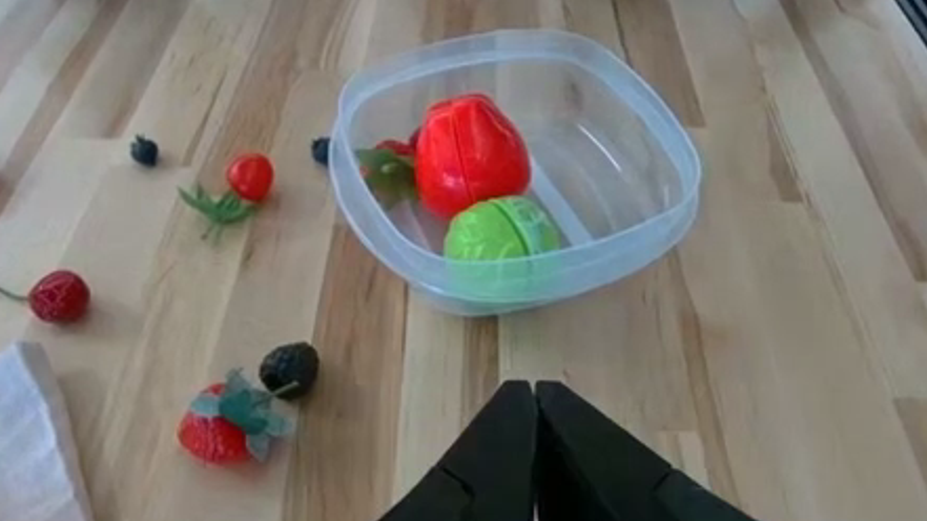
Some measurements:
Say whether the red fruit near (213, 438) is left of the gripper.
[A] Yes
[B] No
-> [A]
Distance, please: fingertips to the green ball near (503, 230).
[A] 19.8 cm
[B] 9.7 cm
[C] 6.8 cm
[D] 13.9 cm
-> [A]
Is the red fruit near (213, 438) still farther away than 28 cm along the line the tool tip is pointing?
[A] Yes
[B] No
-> [B]
